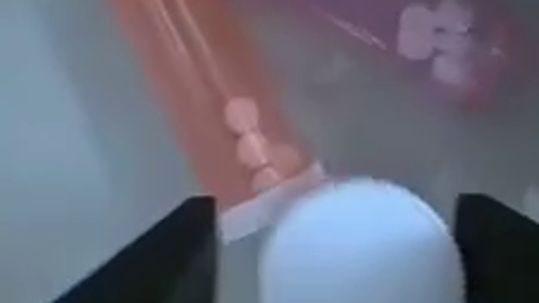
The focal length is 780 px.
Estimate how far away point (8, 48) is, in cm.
19.4
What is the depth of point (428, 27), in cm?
15.7
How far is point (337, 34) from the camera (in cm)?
16.8
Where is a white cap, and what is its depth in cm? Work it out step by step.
Pixel: (361, 275)
Opposite edges: (261, 287), (463, 287)
Apparent size = 463 − 261 = 202 px
Real size ≈ 2.6 cm
Distance = focal length × real size ÷ apparent size = 780 × 2.6 ÷ 202 = 10.0 cm
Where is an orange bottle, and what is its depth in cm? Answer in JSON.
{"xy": [175, 1], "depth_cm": 16.3}
